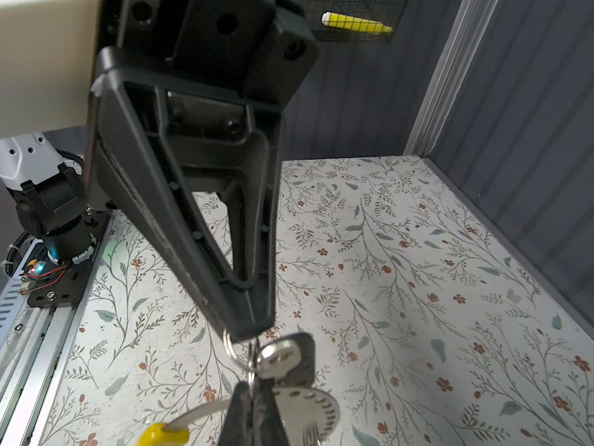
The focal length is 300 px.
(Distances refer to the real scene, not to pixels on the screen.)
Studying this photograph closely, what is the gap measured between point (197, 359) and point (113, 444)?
116mm

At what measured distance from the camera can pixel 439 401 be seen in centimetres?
37.9

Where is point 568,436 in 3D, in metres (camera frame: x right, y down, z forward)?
(0.297, 0.222, 0.376)

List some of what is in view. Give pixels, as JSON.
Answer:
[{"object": "small split ring", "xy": [235, 351]}]

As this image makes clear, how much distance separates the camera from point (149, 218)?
89mm

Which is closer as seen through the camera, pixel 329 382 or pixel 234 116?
pixel 234 116

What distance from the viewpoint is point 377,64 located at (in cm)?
70.2

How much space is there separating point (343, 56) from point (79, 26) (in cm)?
66.8

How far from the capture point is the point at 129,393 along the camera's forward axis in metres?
0.323

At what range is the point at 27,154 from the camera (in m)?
0.315

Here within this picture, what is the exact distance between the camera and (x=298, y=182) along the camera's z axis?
2.195 feet

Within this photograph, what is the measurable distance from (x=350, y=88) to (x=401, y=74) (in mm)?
119

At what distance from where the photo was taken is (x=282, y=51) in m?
0.101

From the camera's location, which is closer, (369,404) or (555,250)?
(369,404)

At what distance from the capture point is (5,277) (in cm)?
39.7

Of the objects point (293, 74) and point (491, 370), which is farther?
point (491, 370)

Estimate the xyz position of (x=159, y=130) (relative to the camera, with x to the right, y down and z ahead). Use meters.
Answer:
(-0.041, -0.025, 0.083)

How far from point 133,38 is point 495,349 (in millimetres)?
517
